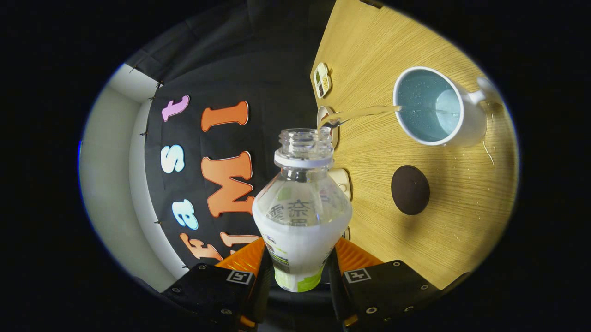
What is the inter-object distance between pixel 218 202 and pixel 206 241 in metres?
0.35

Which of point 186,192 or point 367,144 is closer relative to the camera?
point 367,144

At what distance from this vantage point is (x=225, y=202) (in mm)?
728

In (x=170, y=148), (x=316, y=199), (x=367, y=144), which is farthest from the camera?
(x=170, y=148)

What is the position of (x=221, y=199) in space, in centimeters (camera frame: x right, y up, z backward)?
(-41.7, -16.9, -72.7)

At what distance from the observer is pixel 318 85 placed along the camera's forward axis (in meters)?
0.63

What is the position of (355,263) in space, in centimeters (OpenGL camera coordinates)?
(3.9, -7.3, -8.1)

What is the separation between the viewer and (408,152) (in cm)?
24.9

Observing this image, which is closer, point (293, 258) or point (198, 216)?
point (293, 258)

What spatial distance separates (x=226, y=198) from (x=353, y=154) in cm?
66.4

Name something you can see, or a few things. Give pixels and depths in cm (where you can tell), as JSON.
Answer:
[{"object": "thin clear stream", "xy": [364, 112]}, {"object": "dark round coaster", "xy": [410, 189], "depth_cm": 25.7}, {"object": "light wooden table", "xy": [461, 221]}, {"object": "clear plastic bottle", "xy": [301, 207]}]

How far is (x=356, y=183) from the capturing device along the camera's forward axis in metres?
0.49

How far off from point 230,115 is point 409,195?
35.52 inches

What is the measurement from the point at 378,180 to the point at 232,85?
39.52 inches

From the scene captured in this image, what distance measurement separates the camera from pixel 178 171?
72.7cm

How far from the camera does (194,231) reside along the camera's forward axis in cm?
73.2

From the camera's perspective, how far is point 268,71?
0.75m

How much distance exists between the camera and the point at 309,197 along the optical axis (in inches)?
3.13
